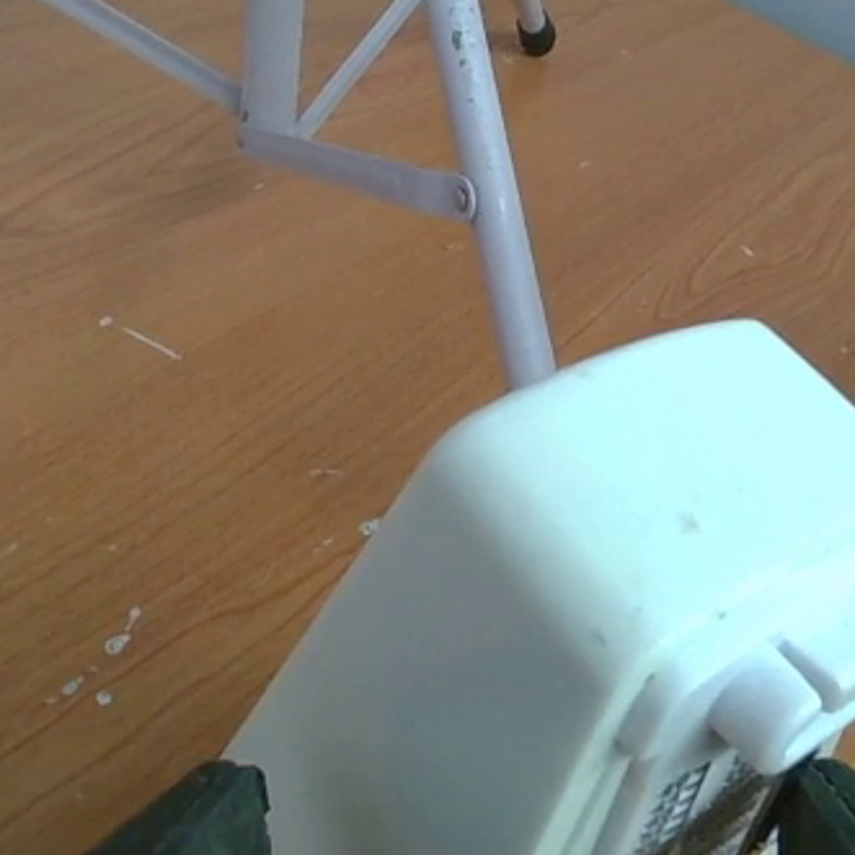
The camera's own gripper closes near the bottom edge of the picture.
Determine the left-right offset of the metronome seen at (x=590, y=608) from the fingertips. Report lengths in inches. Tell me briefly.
Estimate: 0.2in right.
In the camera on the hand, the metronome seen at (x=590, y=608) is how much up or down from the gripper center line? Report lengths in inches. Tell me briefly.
Roughly 1.3in up.
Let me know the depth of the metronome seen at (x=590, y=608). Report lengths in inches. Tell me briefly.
Around 2.7in.
